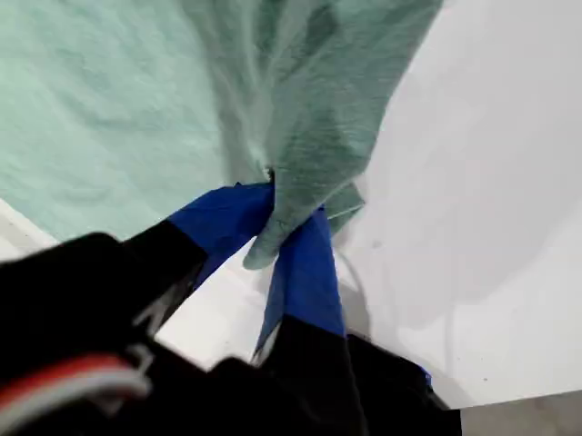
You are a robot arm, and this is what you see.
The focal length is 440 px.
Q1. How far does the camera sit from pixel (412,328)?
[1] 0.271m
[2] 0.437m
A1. 1

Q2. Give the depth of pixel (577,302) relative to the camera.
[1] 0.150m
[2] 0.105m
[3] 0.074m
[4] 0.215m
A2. 4

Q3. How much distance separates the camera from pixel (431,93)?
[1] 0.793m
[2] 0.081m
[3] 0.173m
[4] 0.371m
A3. 3

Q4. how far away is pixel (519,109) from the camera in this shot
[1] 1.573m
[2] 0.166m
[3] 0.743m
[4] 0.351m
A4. 2

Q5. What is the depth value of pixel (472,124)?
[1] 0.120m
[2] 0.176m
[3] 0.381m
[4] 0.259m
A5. 2

